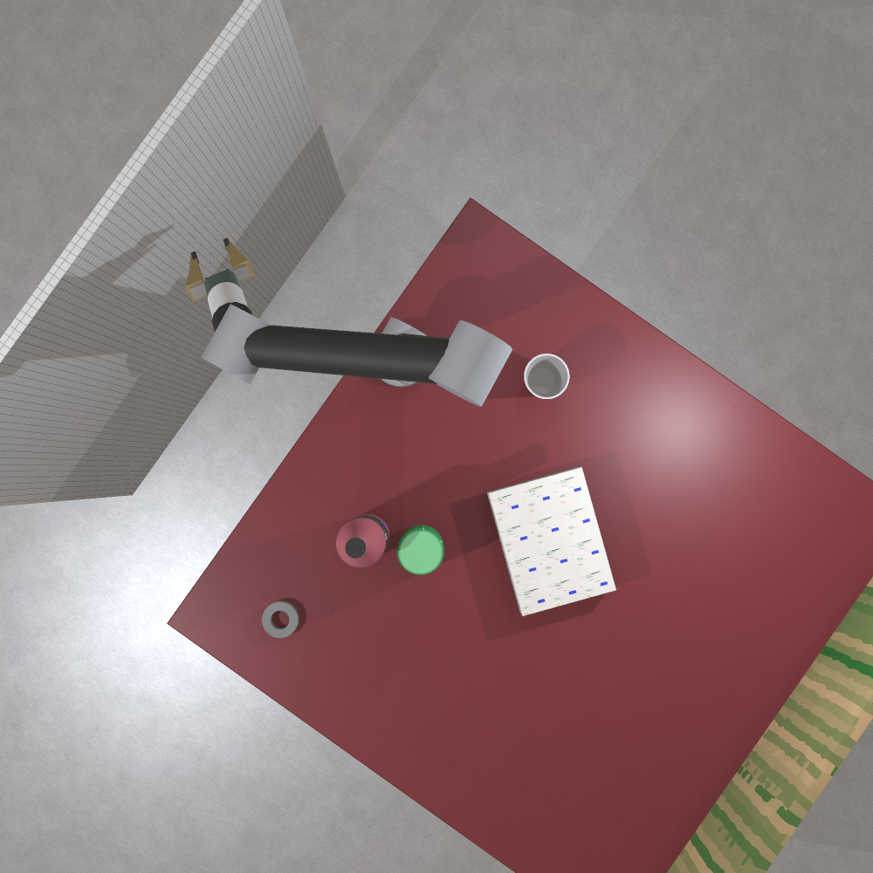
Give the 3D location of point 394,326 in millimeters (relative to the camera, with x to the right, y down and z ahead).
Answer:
(-68, -176, 1874)

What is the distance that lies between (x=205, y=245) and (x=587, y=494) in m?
0.837

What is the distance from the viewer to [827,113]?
116.12 inches

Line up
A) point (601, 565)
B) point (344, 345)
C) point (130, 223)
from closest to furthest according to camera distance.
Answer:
point (344, 345) → point (130, 223) → point (601, 565)

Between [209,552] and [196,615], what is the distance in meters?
0.935

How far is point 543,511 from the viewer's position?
1937mm

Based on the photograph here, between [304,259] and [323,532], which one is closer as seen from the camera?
[323,532]

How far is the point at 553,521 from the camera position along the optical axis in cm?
193.7

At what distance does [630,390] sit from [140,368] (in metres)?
0.952

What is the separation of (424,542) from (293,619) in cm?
28.5

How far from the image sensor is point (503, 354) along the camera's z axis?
4.852ft

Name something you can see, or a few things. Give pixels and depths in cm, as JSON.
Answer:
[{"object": "bottle", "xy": [362, 540], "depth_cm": 170.1}, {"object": "cup", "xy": [546, 376], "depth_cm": 200.4}]

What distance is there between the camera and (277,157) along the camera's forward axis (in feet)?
7.205

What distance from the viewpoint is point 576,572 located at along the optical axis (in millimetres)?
1934

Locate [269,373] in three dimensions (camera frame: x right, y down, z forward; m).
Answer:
(-0.420, -0.159, 2.931)

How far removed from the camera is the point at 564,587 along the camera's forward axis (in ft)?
6.343

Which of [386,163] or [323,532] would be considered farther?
[386,163]

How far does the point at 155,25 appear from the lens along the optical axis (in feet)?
9.698
